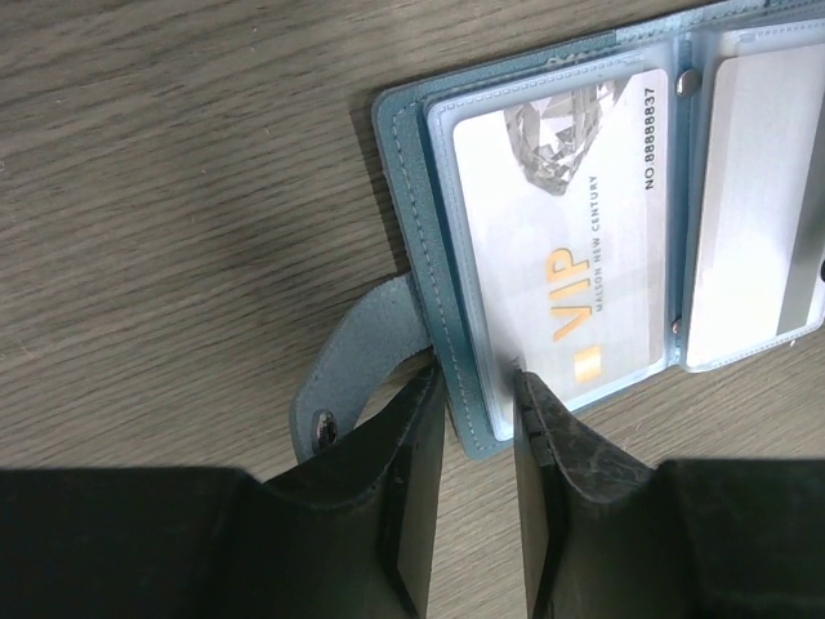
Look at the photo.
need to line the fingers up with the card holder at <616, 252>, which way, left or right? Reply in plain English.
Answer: Horizontally, the card holder at <616, 252> is offset from the gripper to the right.
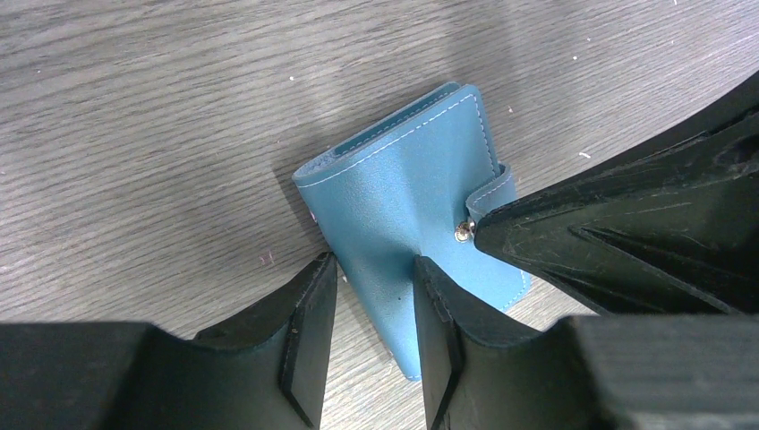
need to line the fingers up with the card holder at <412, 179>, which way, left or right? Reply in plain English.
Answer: Horizontally, the card holder at <412, 179> is offset from the gripper to the right.
